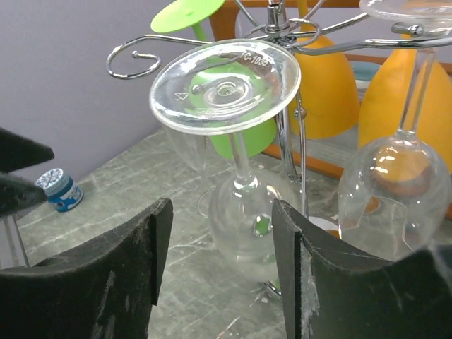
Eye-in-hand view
Could you tell me how long the small blue-capped jar is in the real world (inches)?
=> 3.5 inches end to end.
I'd like the distance from the camera to the small blue-capped jar. Answer in inches.
=> Approximately 23.9 inches.
